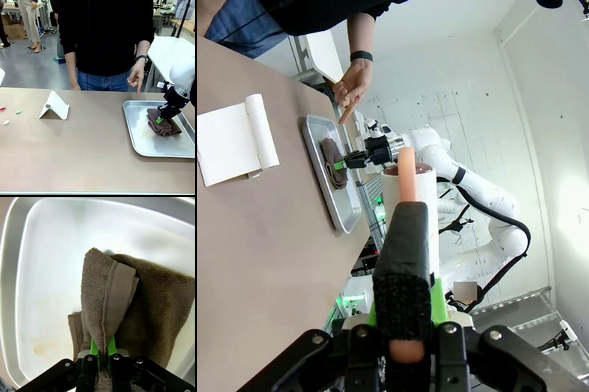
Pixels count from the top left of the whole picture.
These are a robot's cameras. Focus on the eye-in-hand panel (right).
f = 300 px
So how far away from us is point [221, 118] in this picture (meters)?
0.362

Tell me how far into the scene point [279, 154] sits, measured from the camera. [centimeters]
60.5

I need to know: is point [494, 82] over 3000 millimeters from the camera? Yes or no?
Yes

